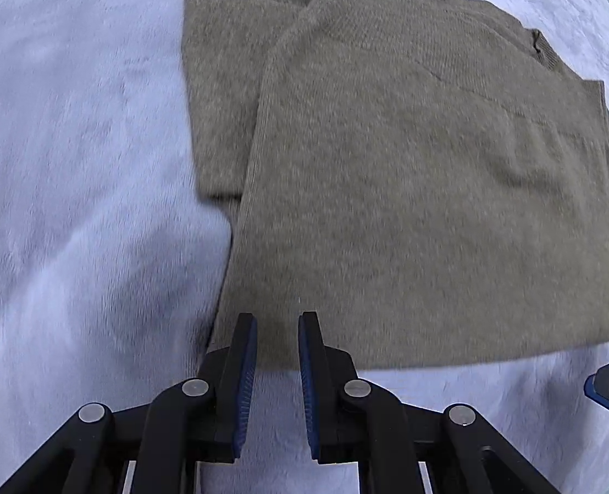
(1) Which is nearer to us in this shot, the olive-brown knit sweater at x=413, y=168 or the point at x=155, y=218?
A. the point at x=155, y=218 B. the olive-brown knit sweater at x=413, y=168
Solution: A
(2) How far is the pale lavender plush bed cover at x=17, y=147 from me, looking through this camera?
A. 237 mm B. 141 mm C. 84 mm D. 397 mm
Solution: B
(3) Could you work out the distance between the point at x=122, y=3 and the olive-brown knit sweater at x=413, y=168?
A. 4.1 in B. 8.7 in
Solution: B
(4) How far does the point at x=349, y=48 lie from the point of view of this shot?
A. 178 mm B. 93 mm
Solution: A
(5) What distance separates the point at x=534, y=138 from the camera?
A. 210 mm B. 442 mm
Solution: A
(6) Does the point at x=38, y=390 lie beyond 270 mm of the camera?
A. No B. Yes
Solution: A
